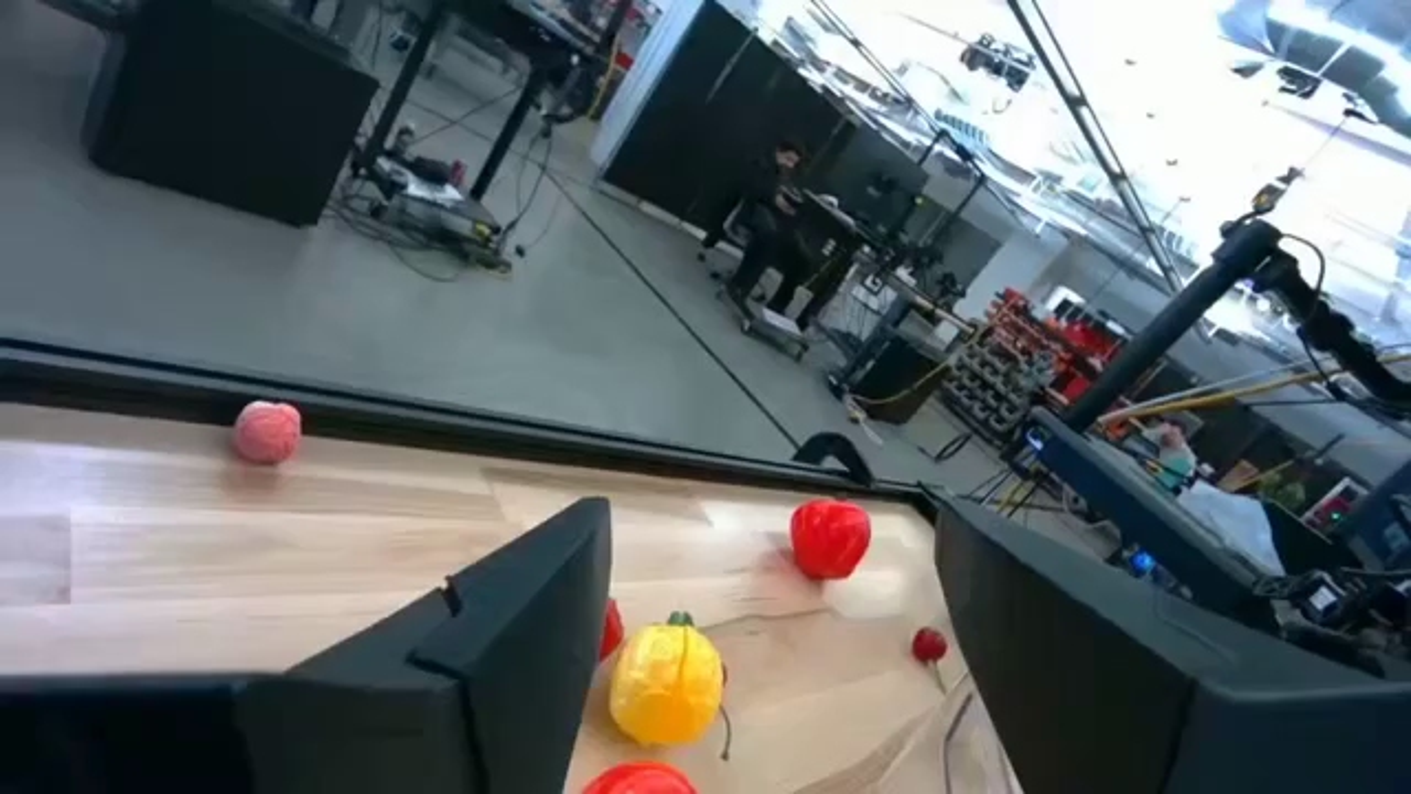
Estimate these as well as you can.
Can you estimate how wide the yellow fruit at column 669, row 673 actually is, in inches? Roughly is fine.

2 in

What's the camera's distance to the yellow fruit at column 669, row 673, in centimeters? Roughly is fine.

28 cm

